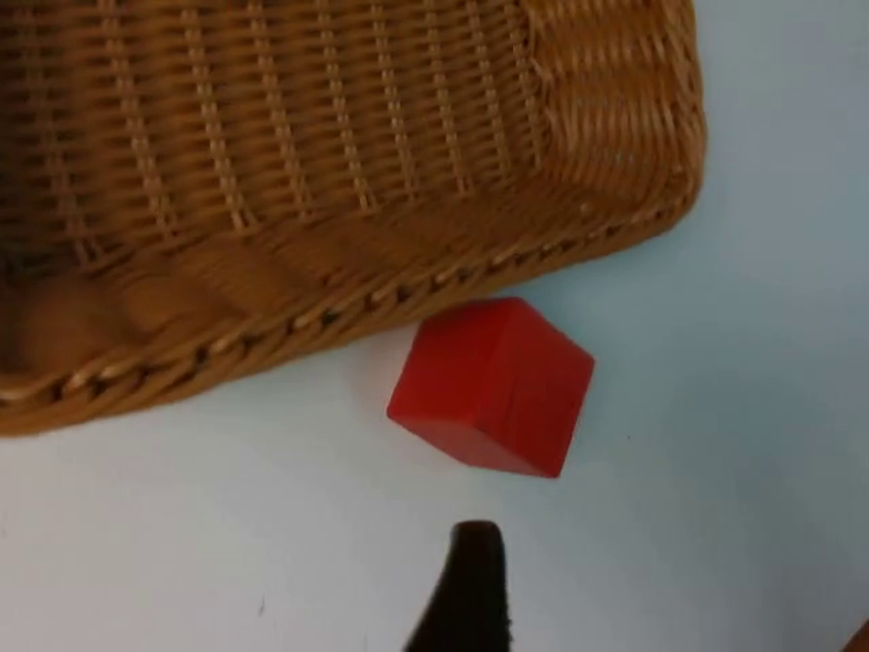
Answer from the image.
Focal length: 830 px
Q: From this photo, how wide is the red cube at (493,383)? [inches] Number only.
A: 2.7
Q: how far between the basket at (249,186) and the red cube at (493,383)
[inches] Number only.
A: 4.3
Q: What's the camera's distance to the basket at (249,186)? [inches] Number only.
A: 11.3
